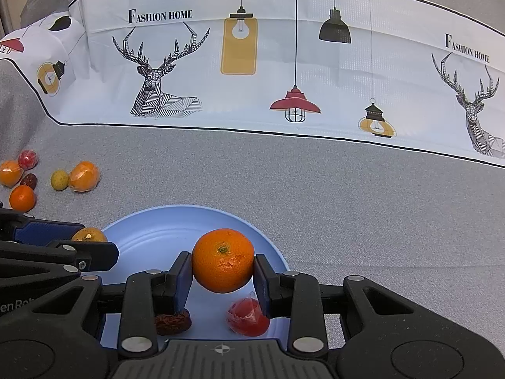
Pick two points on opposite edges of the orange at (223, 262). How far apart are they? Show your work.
Real size ~ 3.3 cm
Endpoints: (223, 228), (223, 293)
Size in pixels = 293 - 228 = 65 px
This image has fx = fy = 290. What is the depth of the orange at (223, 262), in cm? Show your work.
Distance from the camera = focal length * real size / size in pixels = 290 * 3.3 / 65 = 14.7 cm
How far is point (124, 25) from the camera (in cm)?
48.5
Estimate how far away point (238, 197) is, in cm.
33.1
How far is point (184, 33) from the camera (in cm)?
48.4
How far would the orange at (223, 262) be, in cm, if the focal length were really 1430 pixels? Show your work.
Distance from the camera = focal length * real size / size in pixels = 1430 * 3.3 / 65 = 72.6 cm
